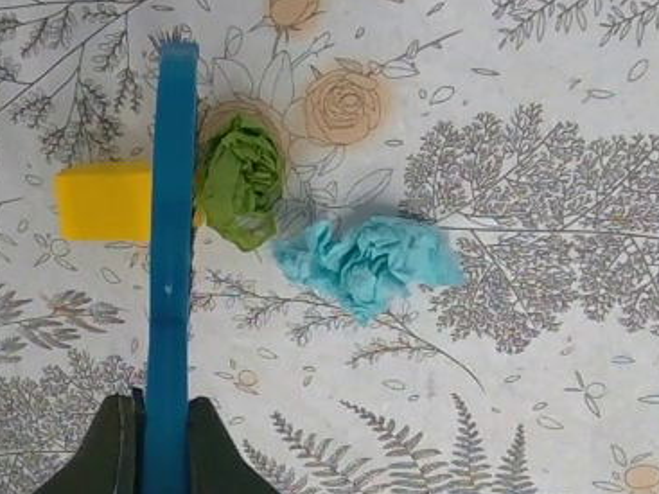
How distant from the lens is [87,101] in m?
0.287

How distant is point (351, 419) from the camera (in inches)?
12.59

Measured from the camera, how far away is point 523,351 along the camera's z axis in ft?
1.002

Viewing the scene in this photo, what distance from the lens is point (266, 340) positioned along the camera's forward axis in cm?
31.2

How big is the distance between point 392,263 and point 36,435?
0.184 m

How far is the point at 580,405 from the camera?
0.310 meters

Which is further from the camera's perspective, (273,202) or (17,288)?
(17,288)

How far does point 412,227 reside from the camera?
280mm

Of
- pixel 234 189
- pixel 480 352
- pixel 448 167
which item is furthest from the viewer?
pixel 480 352

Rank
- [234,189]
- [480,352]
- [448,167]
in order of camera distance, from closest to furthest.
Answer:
[234,189] < [448,167] < [480,352]

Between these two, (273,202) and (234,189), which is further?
(273,202)

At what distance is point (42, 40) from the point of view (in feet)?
0.923

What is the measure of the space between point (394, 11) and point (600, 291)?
0.123 metres

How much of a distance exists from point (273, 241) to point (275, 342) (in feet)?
0.139

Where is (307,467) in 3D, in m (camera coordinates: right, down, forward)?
(-0.010, 0.094, 0.329)

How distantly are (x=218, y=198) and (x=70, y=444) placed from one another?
14.9cm

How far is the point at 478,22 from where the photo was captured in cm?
27.2

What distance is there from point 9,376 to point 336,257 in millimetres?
160

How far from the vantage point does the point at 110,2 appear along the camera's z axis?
276 mm

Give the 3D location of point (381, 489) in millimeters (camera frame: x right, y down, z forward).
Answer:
(21, 102, 329)

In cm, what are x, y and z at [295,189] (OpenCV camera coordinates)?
(-1.4, -2.1, 29.2)

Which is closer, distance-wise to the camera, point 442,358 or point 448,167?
point 448,167

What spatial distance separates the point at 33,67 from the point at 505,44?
0.169m
